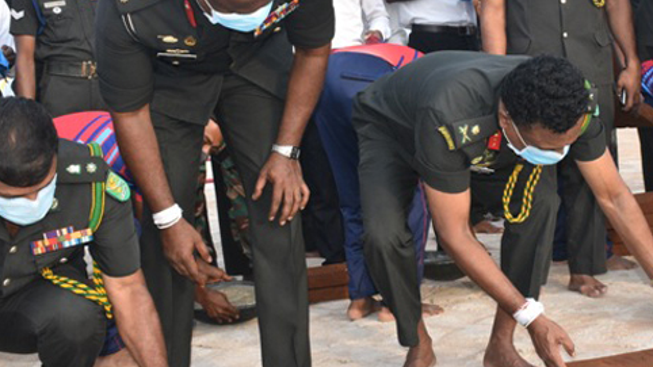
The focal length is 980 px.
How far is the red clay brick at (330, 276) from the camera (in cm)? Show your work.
Edges: (306, 278), (348, 274)
Real size: about 20.1 cm
Size in pixels = sqrt((348 - 306)^2 + (278 - 274)^2) = 42 px
Depth = focal length * real size / size in pixels = 980 * 20.1 / 42 = 469.0 cm
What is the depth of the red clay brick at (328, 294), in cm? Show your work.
Edges: (309, 297), (348, 292)
Real size: about 19.1 cm
Size in pixels = sqrt((348 - 309)^2 + (297 - 292)^2) = 39 px
Depth = focal length * real size / size in pixels = 980 * 19.1 / 39 = 479.9 cm
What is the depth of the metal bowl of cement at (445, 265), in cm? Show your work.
Edges: (423, 275), (465, 275)
Real size: about 21.0 cm
Size in pixels = 465 - 423 = 42 px
Depth = focal length * real size / size in pixels = 980 * 21.0 / 42 = 490.0 cm
